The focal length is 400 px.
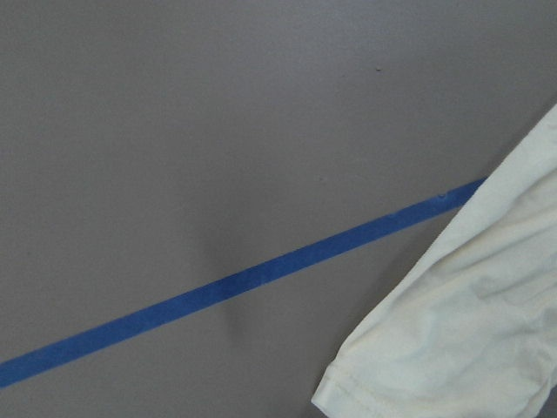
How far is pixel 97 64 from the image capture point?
0.636 ft

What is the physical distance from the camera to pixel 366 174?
0.700ft

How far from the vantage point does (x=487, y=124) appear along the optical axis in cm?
23.1

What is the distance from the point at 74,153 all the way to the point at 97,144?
11 mm

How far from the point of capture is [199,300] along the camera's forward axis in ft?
0.625

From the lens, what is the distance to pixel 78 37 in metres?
0.194

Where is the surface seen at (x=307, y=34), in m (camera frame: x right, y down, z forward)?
(0.015, -0.095, 0.216)

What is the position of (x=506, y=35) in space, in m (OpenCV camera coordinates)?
(0.135, -0.105, 0.240)

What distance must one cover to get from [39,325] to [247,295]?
0.301 feet

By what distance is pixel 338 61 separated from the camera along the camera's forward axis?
21.8 cm

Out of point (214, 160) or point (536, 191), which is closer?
point (214, 160)

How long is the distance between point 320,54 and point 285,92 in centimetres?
3.0

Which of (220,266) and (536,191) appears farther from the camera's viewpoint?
(536,191)

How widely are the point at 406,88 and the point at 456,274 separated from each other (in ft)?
0.342

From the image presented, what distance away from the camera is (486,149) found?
229mm

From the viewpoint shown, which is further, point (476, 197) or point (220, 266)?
point (476, 197)

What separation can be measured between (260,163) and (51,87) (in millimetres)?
104

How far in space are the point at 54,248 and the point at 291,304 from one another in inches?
4.40

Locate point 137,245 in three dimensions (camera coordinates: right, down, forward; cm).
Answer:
(-6.6, 1.6, 18.8)

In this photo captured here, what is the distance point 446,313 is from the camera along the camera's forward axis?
8.20 inches

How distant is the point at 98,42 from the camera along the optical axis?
0.195 m
